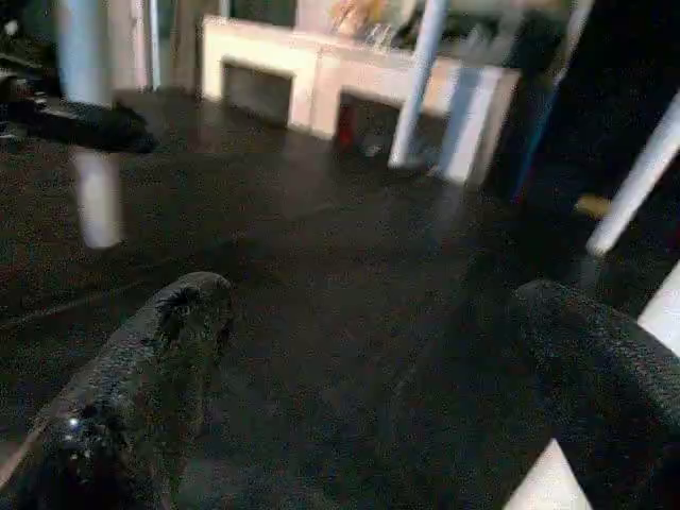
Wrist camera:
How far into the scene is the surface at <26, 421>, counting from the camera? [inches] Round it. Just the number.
8
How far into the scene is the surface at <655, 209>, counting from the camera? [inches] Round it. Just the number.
24
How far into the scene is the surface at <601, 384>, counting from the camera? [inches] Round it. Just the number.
3
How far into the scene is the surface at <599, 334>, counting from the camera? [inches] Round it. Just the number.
3
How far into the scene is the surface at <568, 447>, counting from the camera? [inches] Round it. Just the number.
3
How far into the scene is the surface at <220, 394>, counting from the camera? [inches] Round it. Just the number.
9
